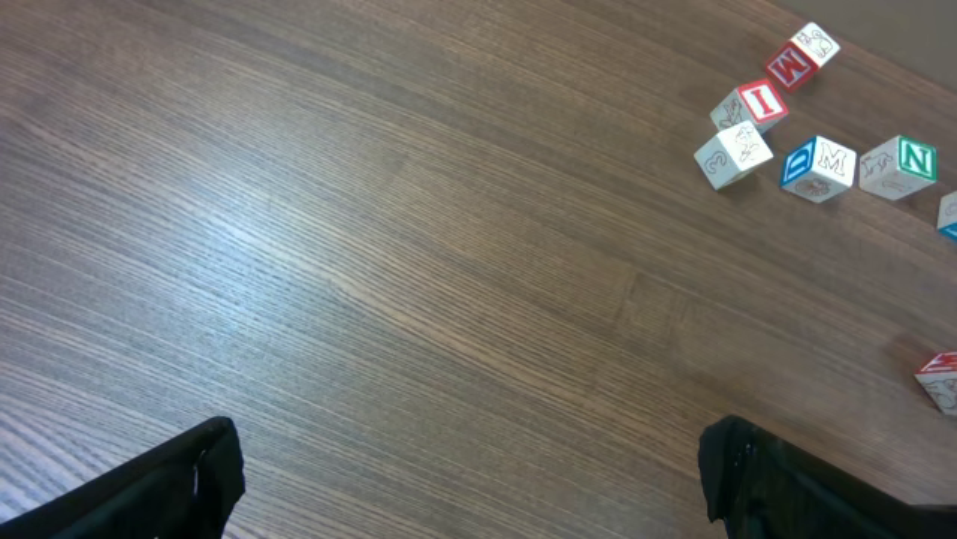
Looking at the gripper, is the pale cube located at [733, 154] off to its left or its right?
right
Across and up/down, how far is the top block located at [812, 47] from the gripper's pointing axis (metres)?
In the gripper's own frame, pointing the fingers straight at the top block located at [812, 47] calls for a shift of 0.246 m to the right and 0.064 m up.
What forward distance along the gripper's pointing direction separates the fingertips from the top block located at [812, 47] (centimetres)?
The top block located at [812, 47]: 32.1 cm.
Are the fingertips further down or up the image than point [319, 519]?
In the image, the fingertips appear further up.
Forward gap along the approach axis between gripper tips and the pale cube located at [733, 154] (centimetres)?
About 24.6 cm.
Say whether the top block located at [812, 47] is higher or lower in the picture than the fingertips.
The top block located at [812, 47] is higher in the picture.
